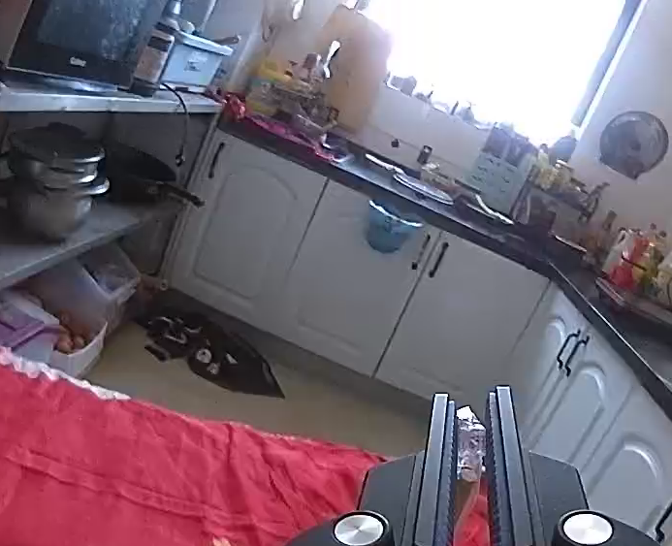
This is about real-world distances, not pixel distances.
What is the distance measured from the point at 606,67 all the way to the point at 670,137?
0.419 metres

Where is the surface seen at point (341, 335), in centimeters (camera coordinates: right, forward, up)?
(1.8, 207.4, -21.4)

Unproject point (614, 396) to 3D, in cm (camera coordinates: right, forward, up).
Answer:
(61.2, 121.2, -27.9)

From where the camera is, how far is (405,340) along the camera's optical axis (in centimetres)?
204.4

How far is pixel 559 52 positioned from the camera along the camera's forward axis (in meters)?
2.340

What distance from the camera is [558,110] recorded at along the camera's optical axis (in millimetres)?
2383

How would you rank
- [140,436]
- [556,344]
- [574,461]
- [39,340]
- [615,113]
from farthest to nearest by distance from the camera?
1. [615,113]
2. [556,344]
3. [574,461]
4. [39,340]
5. [140,436]

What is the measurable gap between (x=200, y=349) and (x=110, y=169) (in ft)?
2.128

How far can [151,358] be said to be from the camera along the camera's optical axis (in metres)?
1.790

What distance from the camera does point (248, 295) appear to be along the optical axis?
2.081m

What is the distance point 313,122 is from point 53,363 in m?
1.335

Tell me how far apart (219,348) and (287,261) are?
37.8 cm

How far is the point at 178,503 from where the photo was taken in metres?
0.511

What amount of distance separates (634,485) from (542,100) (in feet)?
6.056

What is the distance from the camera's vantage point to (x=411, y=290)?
198.5 centimetres

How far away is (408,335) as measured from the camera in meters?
2.037

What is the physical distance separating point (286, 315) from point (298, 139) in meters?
0.602

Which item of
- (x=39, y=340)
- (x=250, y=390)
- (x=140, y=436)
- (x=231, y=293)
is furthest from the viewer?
(x=231, y=293)

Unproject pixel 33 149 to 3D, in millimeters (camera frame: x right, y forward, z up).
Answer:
(-672, 1171, 260)

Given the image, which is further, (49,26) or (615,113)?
(615,113)

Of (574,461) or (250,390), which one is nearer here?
(574,461)

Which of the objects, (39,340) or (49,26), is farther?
(39,340)

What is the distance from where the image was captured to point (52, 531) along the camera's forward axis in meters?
0.415
